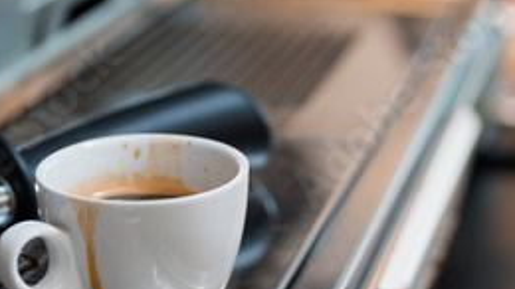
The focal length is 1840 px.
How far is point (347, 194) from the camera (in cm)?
73.2
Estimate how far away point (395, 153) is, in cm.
78.6
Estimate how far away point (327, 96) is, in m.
0.863
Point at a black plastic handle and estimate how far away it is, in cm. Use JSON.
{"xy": [137, 117], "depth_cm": 69.9}
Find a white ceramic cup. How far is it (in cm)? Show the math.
Pixel: (135, 234)
Edge pixels: (8, 288), (248, 185)
Apparent span = sqrt((248 - 8)**2 + (288 - 185)**2) = 261 px
True span ~ 8.1 cm
Distance = focal length * true span / apparent span = 1840 * 8.1 / 261 = 57.1 cm
